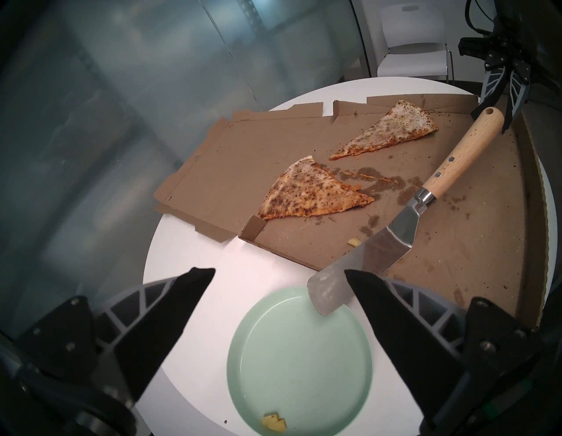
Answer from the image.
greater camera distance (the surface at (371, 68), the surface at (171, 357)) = the surface at (371, 68)
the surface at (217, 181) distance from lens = 61 centimetres
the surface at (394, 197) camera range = 33 centimetres
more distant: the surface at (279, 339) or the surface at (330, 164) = the surface at (330, 164)
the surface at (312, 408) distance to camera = 21 centimetres
